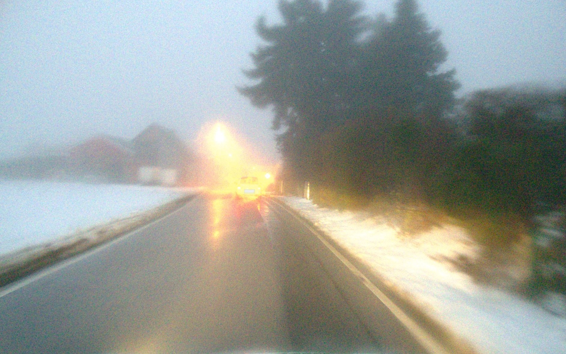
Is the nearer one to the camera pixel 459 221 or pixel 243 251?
pixel 459 221

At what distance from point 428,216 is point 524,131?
2651 millimetres

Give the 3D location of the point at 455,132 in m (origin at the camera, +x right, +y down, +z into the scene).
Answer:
(3.52, -0.87, 9.82)

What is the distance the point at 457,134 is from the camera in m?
9.72

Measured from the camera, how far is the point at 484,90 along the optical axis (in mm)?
9548

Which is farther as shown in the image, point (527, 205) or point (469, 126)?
point (469, 126)

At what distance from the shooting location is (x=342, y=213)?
58.7ft

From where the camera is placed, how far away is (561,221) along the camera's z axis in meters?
7.38

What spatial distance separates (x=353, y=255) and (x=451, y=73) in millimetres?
22429

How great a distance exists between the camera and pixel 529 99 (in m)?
9.17

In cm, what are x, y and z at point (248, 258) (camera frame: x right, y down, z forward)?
(-63, 143, 896)

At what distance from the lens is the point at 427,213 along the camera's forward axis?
11.0 metres

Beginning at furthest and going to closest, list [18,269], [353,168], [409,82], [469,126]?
[409,82] → [353,168] → [469,126] → [18,269]

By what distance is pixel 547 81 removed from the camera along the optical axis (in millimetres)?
8902

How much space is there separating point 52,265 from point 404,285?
19.0 feet

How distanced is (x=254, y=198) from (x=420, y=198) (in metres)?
19.5

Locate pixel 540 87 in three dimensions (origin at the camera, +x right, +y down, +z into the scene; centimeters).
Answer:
(492, -162, 917)

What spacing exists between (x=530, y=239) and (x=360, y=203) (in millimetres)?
6821

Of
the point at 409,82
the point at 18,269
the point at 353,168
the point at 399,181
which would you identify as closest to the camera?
the point at 18,269

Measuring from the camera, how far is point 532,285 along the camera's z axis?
7107 mm

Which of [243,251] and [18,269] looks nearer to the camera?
[18,269]

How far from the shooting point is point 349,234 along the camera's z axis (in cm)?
1258

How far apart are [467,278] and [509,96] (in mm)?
3685
